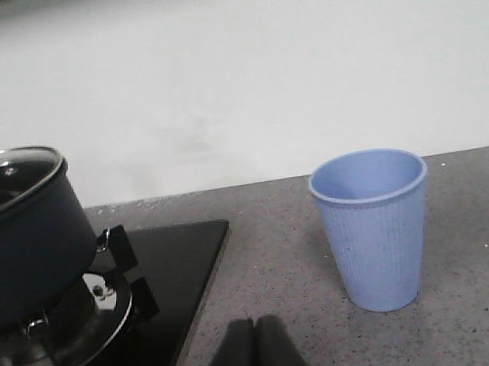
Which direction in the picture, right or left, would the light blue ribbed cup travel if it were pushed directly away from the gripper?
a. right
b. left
a
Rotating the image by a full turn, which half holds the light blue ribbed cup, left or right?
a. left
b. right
b
